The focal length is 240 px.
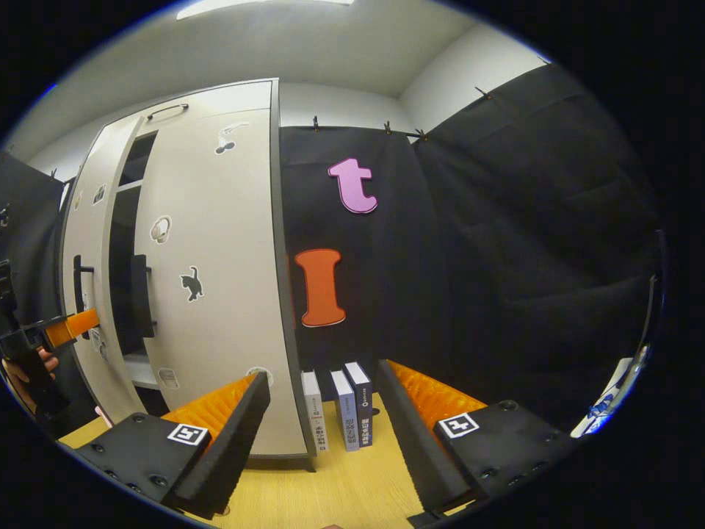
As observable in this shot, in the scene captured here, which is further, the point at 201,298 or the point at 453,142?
the point at 453,142

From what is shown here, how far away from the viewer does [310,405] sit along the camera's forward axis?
0.40m

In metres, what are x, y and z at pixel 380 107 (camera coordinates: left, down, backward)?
(-0.302, -1.505, -1.581)

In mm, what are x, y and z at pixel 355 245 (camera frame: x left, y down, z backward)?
(-13, -78, -860)

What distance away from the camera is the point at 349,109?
144.6 centimetres

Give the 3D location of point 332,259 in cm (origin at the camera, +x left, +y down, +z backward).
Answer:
(7.0, -1.9, -82.4)

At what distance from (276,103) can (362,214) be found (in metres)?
0.58

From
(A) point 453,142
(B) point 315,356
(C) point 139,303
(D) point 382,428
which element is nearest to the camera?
(C) point 139,303

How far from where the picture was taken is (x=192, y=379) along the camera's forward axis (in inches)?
10.20

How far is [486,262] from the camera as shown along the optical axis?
83.2 cm

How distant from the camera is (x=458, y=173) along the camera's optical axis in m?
0.90

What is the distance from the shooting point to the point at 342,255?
84.0 centimetres

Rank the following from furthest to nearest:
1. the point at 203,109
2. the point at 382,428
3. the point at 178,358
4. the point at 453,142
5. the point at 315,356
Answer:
the point at 453,142
the point at 315,356
the point at 382,428
the point at 203,109
the point at 178,358

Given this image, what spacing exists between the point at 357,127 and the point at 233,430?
1224mm

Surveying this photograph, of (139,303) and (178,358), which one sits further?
(178,358)

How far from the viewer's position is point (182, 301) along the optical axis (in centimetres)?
27.0

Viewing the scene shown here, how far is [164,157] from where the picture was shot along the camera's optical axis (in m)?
0.28

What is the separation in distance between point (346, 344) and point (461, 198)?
81.8 centimetres

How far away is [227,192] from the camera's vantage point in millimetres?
309

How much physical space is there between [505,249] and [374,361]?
2.296ft

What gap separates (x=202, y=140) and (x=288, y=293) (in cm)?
35.3

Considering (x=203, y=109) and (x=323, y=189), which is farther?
(x=323, y=189)

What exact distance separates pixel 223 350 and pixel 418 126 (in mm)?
2103
